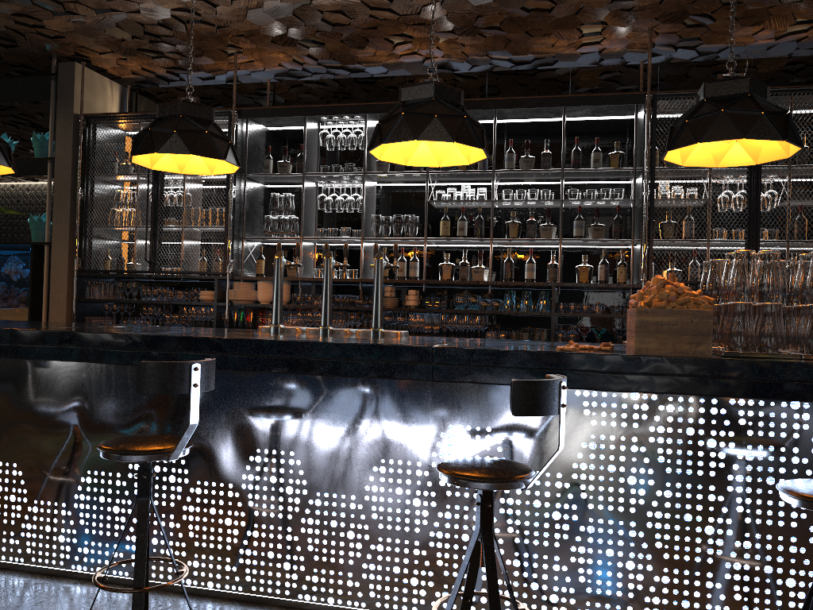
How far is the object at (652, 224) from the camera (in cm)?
574.3
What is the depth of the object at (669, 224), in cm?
570.6
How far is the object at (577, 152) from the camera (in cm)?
588.9
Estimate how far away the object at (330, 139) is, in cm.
646.8
